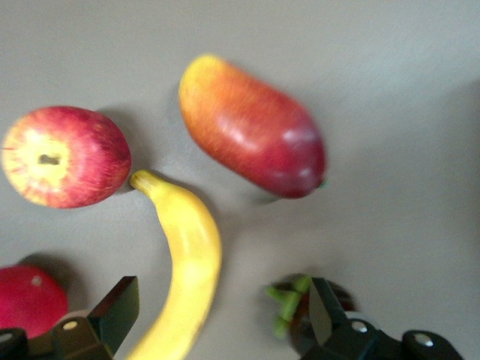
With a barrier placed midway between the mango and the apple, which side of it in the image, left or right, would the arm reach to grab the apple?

left

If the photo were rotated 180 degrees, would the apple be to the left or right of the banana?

right

